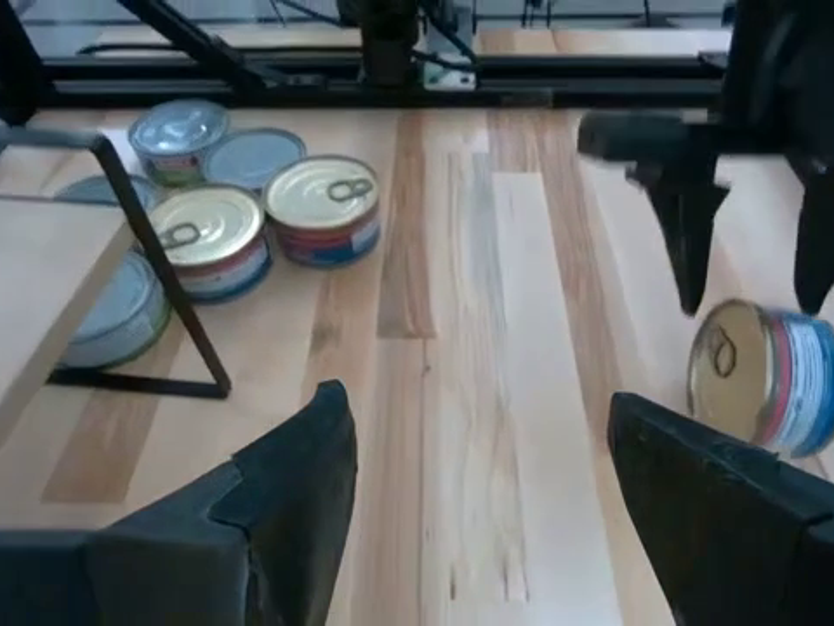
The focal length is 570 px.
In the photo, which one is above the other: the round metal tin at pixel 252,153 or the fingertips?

The round metal tin at pixel 252,153 appears above the fingertips in the photo.

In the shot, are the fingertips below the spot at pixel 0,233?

Yes.

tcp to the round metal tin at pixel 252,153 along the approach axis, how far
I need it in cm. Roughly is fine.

38 cm in the pointing direction.

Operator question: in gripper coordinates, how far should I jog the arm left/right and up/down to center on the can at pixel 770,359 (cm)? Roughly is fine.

Aligning the claw with the can at pixel 770,359 in the gripper frame takes 15 cm right and 6 cm down.

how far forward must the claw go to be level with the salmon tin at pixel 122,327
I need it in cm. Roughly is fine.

The salmon tin at pixel 122,327: 23 cm.

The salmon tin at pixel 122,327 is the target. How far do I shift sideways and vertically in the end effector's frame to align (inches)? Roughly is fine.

In the gripper's own frame, pointing the fingers straight at the salmon tin at pixel 122,327 calls for a shift of 8 in left and 3 in down.

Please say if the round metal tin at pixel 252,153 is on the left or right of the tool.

It's left for the round metal tin at pixel 252,153.

